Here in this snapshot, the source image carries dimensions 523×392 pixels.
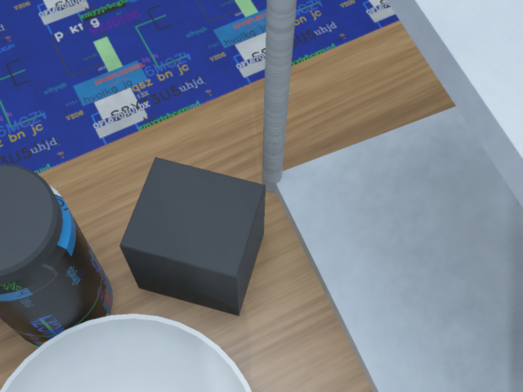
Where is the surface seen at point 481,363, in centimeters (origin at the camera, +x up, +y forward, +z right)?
(-11.2, 46.1, 14.7)

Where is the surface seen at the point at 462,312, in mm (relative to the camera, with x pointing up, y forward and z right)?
(-81, 476, 139)

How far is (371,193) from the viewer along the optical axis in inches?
20.31

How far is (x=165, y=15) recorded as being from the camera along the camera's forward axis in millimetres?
1389

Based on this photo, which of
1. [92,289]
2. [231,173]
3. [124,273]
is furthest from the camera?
[231,173]

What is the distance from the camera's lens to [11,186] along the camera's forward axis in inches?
14.28

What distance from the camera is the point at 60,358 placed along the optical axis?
0.439m

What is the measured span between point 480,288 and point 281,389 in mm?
156

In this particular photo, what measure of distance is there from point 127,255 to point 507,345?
0.858ft

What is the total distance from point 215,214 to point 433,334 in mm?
172

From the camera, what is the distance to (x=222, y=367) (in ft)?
1.421

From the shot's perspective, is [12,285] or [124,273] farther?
[124,273]

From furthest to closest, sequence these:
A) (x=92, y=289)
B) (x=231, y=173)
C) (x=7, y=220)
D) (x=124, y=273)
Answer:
1. (x=231, y=173)
2. (x=124, y=273)
3. (x=92, y=289)
4. (x=7, y=220)

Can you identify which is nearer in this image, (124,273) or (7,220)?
(7,220)

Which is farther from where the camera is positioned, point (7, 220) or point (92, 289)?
point (92, 289)

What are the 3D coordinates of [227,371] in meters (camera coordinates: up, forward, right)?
(-0.110, 0.431, -0.021)

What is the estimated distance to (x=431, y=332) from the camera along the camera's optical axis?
47.0 centimetres

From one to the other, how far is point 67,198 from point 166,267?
0.445 feet

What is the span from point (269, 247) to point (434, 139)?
0.511ft

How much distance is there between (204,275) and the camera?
0.428 metres

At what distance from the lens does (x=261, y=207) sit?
0.448 meters

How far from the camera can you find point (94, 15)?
4.547 ft

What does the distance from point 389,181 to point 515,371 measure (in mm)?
159
